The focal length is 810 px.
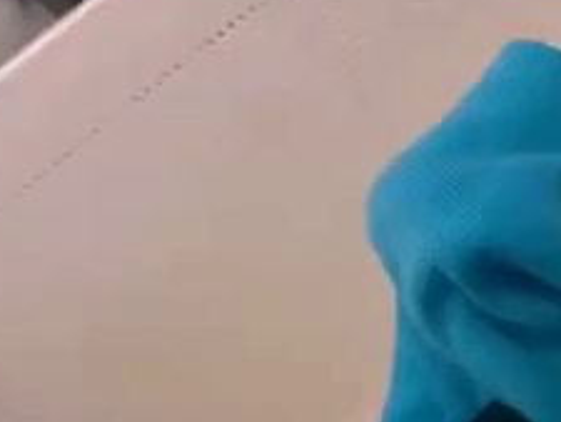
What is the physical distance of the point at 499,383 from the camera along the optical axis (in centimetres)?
8.8

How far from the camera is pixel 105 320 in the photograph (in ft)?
0.966

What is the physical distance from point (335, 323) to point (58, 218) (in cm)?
11.0

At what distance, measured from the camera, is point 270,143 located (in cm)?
26.8

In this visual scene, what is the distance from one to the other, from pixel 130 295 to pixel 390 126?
104 mm

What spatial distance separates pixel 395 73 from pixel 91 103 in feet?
0.295

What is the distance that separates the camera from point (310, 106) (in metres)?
0.264

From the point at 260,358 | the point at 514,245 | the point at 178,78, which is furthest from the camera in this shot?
the point at 260,358

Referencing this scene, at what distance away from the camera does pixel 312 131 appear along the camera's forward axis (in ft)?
0.884

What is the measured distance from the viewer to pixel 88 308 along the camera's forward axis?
290mm

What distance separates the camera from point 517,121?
0.344 ft

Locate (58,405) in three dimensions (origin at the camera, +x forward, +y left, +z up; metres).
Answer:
(0.311, 0.077, -0.070)

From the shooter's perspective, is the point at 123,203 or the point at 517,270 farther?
the point at 123,203

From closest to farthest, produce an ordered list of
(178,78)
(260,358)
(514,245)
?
(514,245)
(178,78)
(260,358)

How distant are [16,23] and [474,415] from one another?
3.657 m

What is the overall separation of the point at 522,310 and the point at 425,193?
0.021m

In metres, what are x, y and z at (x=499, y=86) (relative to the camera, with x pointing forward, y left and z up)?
(0.109, -0.030, 0.017)

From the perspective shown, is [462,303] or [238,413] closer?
[462,303]

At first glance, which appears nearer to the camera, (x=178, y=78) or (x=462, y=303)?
(x=462, y=303)

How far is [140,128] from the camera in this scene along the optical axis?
10.05 inches

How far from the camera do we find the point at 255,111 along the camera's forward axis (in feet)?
0.855

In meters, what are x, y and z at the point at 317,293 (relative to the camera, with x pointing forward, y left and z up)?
(0.312, -0.015, -0.031)

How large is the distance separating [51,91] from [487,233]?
177mm
